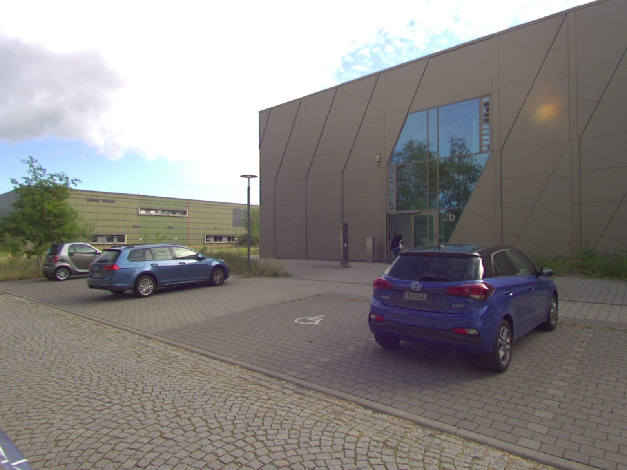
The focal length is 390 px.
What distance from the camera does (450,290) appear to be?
463 cm

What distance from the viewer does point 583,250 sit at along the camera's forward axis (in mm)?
15198

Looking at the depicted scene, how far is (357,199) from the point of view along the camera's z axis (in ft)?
70.9

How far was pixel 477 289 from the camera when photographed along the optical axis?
15.1 feet

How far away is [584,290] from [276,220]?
18.1 m

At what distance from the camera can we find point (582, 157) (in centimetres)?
1528

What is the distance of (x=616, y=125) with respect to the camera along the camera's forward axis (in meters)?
14.7

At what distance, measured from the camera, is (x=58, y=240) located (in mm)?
18706

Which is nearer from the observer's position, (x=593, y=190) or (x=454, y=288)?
(x=454, y=288)

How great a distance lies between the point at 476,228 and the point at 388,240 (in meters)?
3.92

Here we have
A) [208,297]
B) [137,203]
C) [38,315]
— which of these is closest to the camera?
[38,315]

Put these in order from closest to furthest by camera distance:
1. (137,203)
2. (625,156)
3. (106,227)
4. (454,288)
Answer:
(454,288)
(625,156)
(106,227)
(137,203)

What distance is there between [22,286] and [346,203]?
51.0 ft

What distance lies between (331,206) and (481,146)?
853 centimetres

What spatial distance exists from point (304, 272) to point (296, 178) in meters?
8.95

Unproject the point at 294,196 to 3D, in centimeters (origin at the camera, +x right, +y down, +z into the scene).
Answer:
(-119, -238, 2455)

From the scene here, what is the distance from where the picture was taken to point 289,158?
25.0 m

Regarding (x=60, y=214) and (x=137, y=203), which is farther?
(x=137, y=203)

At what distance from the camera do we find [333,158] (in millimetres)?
22685

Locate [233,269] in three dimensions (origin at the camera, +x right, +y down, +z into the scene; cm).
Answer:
(-352, 146, 1700)

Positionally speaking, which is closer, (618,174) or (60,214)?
(618,174)

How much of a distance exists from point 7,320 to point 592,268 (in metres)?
16.6

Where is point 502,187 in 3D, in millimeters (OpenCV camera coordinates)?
(8047, -1997, 17006)
